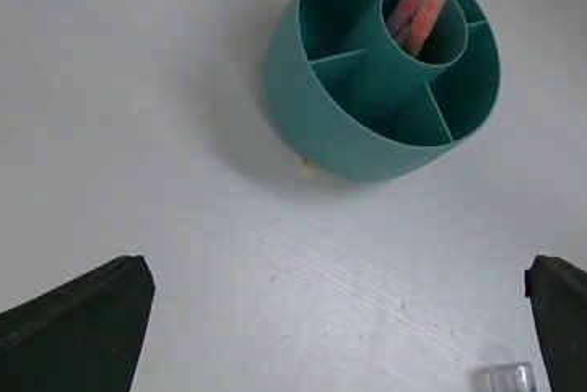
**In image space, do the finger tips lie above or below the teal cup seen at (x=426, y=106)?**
In the image, the finger tips are below the teal cup seen at (x=426, y=106).

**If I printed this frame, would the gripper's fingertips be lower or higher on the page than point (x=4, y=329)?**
The gripper's fingertips are higher in the frame.

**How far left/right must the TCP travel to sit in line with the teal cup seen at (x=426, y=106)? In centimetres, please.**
About 4.7 cm to the right, I think.

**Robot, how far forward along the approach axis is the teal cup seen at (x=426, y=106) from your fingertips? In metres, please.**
The teal cup seen at (x=426, y=106): 0.224 m.

